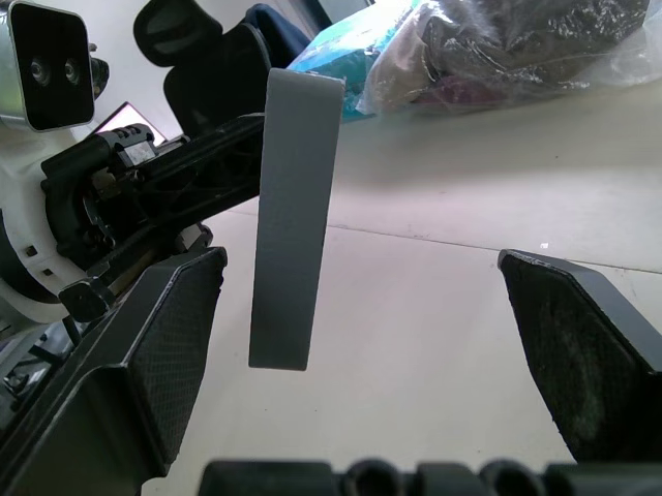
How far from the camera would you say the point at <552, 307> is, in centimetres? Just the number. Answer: 7.8
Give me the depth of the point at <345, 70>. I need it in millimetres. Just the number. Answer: 516
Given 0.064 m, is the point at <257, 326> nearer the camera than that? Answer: Nope
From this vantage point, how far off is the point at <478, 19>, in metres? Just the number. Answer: 0.351
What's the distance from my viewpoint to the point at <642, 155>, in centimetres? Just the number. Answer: 26.1
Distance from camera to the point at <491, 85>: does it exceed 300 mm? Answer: Yep
